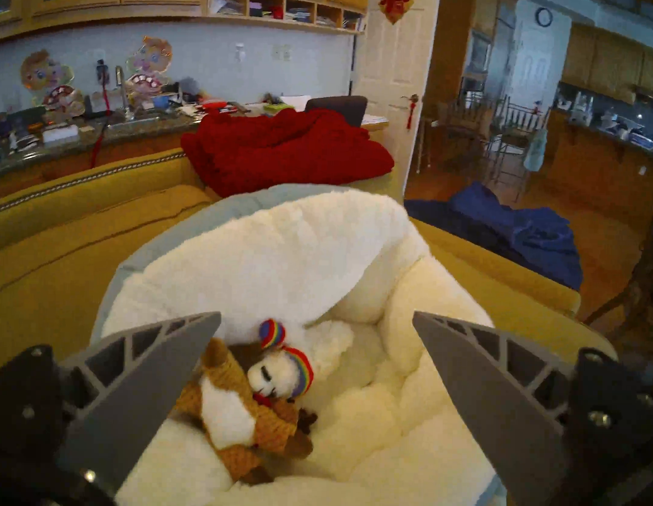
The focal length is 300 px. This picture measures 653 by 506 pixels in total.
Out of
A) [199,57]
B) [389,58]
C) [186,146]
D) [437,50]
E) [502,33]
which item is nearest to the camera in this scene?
[186,146]

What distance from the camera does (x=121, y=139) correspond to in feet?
3.39

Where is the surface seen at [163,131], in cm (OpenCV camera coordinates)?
(-69.0, -50.9, 114.2)

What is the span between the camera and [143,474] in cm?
20.0

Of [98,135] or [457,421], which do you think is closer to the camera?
[457,421]

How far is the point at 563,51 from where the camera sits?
3.65m

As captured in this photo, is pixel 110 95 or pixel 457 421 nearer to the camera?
pixel 457 421

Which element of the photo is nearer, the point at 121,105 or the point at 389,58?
the point at 121,105

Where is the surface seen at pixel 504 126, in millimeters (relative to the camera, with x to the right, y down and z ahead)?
(1886, -1308, 2870)

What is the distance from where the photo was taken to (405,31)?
83.38 inches

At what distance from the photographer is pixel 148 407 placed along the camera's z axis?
0.234ft

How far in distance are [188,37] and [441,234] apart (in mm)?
1804

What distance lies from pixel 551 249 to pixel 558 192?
5.916 feet

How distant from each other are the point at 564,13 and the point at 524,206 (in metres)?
3.42

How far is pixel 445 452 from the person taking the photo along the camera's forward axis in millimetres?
256

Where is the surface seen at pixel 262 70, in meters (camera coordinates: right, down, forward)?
(-0.458, -1.320, 1.969)

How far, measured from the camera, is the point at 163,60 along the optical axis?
148.8 centimetres

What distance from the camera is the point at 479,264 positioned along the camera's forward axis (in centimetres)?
91.3

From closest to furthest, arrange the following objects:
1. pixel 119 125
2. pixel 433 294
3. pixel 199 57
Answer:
pixel 433 294
pixel 119 125
pixel 199 57

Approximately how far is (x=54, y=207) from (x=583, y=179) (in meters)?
4.46

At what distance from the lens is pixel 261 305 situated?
1.048 ft

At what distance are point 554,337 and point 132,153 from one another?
1514mm

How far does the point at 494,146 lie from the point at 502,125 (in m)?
0.72
